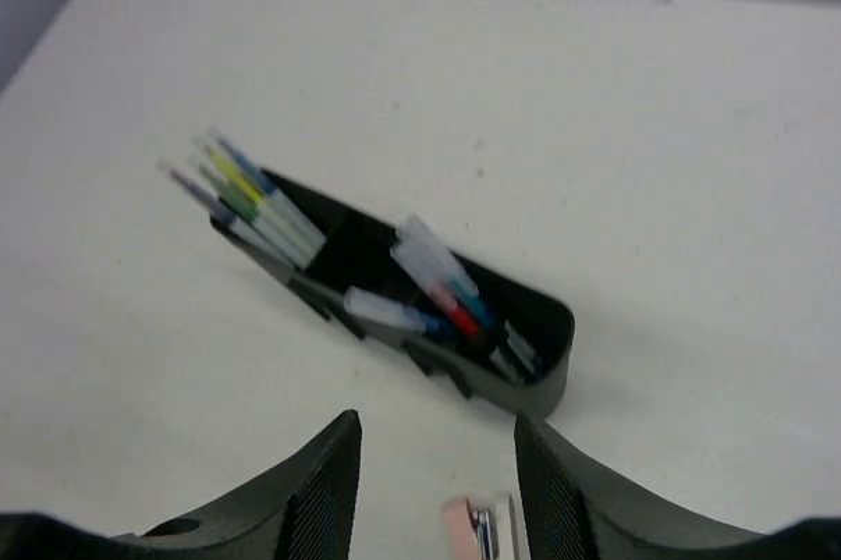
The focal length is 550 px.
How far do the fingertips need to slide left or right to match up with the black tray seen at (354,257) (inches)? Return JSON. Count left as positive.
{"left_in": 2}
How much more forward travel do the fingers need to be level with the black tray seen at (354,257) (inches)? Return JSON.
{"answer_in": 7}
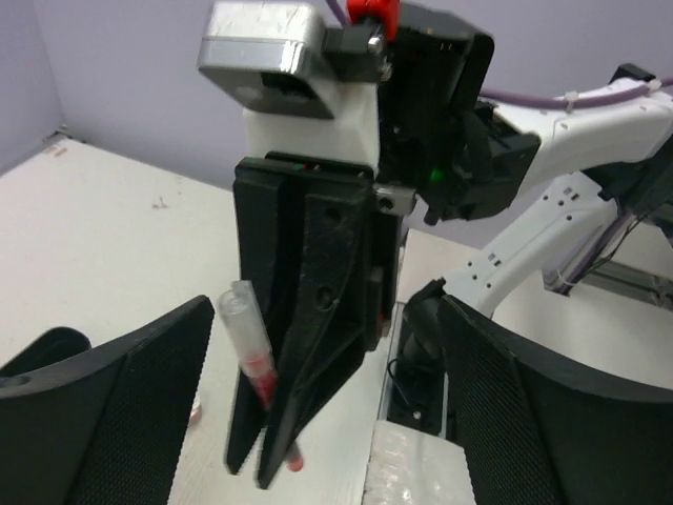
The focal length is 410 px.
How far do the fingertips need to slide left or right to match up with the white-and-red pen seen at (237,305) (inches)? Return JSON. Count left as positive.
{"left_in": 1}
